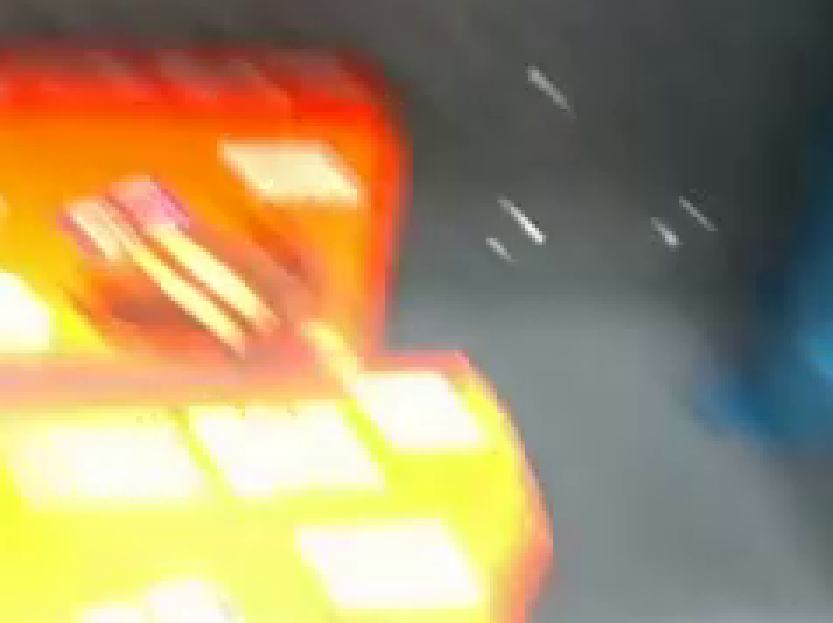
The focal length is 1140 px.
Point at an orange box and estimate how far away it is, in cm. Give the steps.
Pixel: (134, 204)
Edge pixels: (85, 358), (96, 50)
Span in the image = √((96 - 85)² + (358 - 50)²) = 308 px
True span ≈ 10.9 cm
Distance = focal length · true span / span in the image = 1140 · 10.9 / 308 = 40.3 cm
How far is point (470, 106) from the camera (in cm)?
42.2
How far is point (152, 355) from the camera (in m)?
0.428
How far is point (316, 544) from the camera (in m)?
0.286
